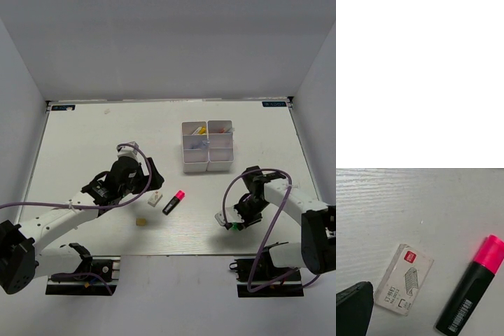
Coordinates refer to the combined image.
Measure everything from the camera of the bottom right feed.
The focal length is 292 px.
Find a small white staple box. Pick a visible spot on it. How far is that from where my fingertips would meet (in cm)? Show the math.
Where the fingertips would meet: at (452, 289), depth: about 14.9 cm
Small white staple box: at (403, 288), depth: about 24.2 cm
Ahead = object depth - fingertip depth = 24.2 - 14.9 = 9.3 cm
Right of the fingertips: about -4.4 cm
Down from the fingertips: about 1.0 cm
Distance = sqrt(ahead^2 + right^2 + down^2) = sqrt(9.3^2 + (-4.4)^2 + 1.0^2) = 10.3 cm
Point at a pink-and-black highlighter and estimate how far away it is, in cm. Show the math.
Pixel: (472, 297)
Edges: (444, 333), (499, 239)
Apparent size = sqrt((499 - 444)^2 + (333 - 239)^2) = 109 px
Physical size: about 10.4 cm
Distance from the camera = focal length * physical size / apparent size = 292 * 10.4 / 109 = 27.9 cm
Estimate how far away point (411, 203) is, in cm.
25.7
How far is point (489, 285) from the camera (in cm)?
30.1
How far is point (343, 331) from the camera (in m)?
0.115
